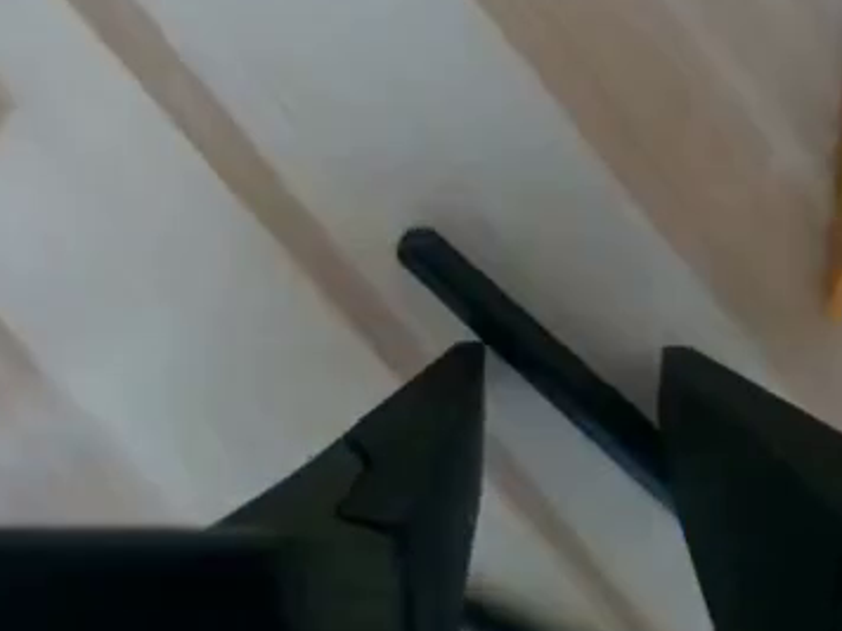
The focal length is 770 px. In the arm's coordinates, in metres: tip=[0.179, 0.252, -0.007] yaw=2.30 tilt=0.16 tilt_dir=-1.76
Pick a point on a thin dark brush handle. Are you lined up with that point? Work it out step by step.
Thin dark brush handle: at (526, 358)
Where the gripper would land: (576, 370)
Gap right in the image ≈ -0.008 m
Gap up in the image ≈ 0.002 m
Image right, in the arm's axes = (cos(yaw), sin(yaw)) = (cos(2.30), sin(2.30)) = (-0.666, 0.746)
Image up, in the arm's axes = (-sin(yaw), cos(yaw)) = (-0.746, -0.666)
Move = gap right × image right + gap up × image up = -0.008 × (-0.666, 0.746) + 0.002 × (-0.746, -0.666) = (0.004, -0.007) m
New position = tip + move = (0.179, 0.252) + (0.004, -0.007) = (0.183, 0.245) m
Length of the move = √(0.004² + (-0.007)²) = 0.008 m
Lined up (within 0.02 m)? 0.008 < 0.02, so yes
